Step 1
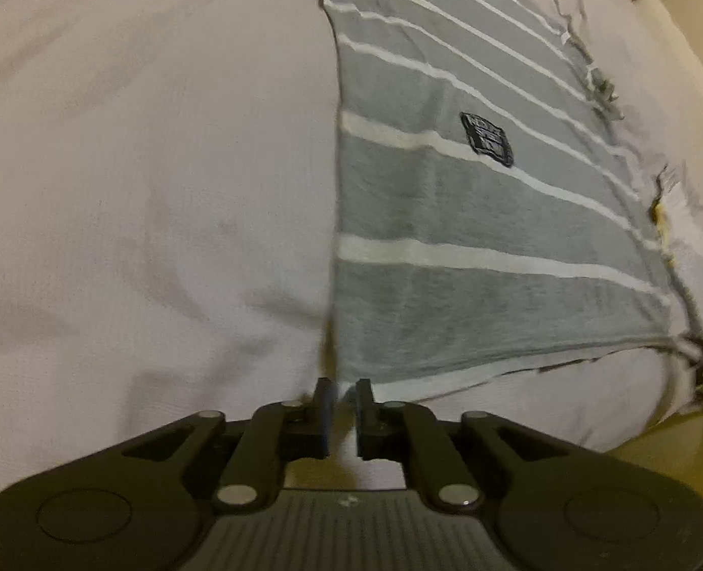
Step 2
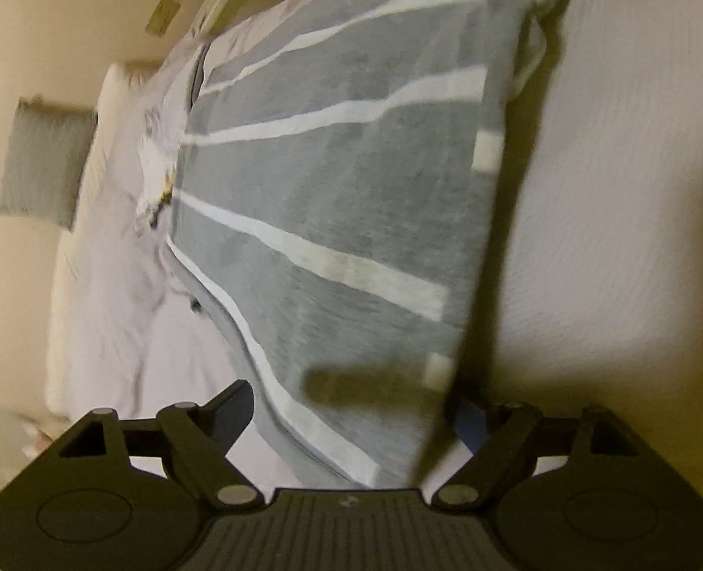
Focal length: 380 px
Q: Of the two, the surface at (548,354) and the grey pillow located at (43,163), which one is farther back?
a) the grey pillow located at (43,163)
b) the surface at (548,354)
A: a) the grey pillow located at (43,163)
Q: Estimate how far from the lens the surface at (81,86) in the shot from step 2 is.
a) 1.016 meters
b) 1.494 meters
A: a) 1.016 meters
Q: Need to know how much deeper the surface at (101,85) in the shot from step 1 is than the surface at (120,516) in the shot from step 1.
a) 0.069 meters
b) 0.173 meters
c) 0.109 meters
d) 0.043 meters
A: c) 0.109 meters
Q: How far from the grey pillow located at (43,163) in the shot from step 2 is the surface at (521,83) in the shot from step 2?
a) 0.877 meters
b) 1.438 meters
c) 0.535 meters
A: b) 1.438 meters
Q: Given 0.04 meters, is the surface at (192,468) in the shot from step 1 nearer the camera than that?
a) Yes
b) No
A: b) No
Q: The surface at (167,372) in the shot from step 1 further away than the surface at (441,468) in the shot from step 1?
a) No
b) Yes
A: b) Yes
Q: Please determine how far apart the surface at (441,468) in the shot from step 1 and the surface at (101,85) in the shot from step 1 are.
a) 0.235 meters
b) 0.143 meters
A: a) 0.235 meters
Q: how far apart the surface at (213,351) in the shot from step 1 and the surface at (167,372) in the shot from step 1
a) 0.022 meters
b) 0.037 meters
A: a) 0.022 meters
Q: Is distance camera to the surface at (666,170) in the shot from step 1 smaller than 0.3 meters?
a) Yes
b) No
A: b) No
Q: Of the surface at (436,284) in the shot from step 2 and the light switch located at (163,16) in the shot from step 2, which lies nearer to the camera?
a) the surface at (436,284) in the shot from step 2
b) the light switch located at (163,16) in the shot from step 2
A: a) the surface at (436,284) in the shot from step 2
